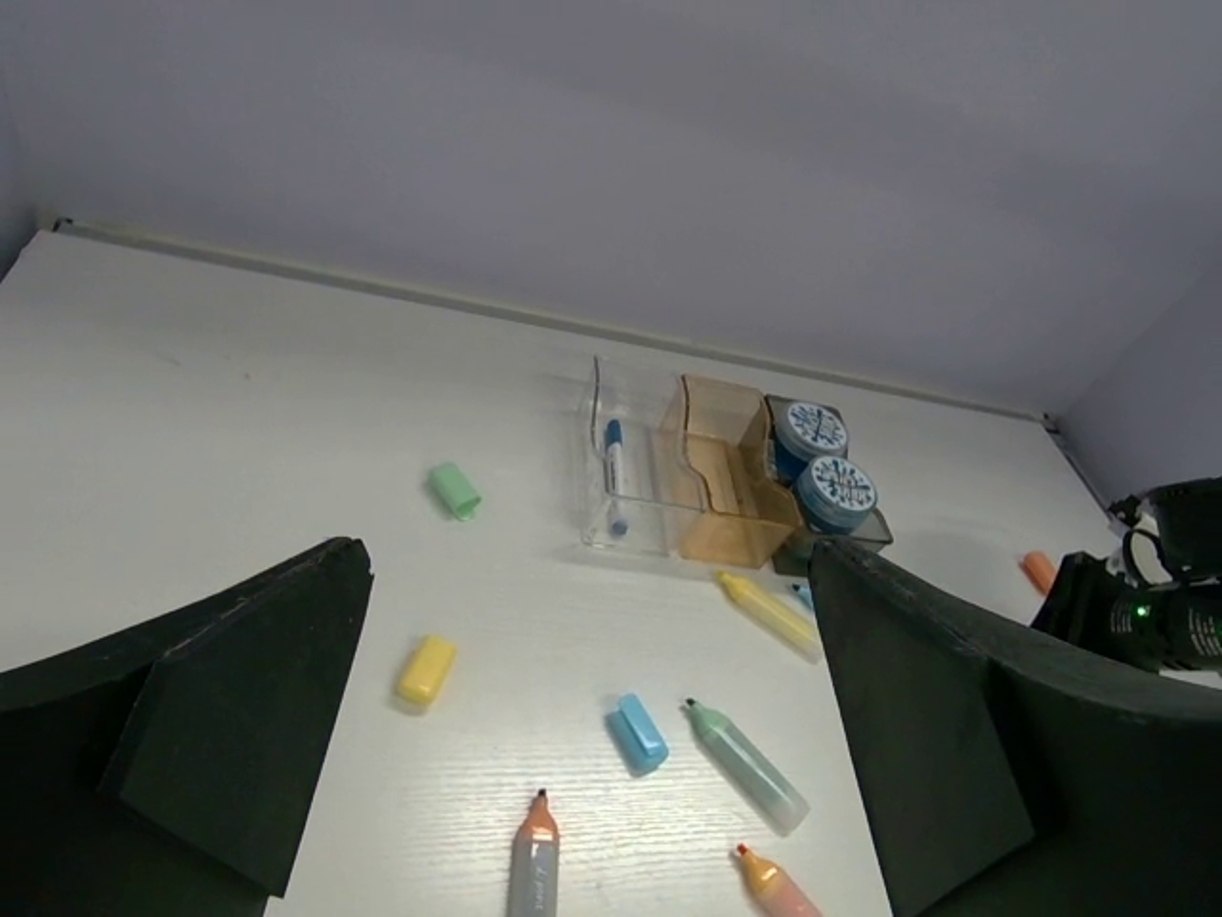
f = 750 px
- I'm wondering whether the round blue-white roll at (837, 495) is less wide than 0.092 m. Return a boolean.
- true
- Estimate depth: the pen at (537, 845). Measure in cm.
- 40.8 cm
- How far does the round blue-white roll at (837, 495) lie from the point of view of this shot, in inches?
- 23.7 in
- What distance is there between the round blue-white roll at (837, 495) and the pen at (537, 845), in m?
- 0.348 m
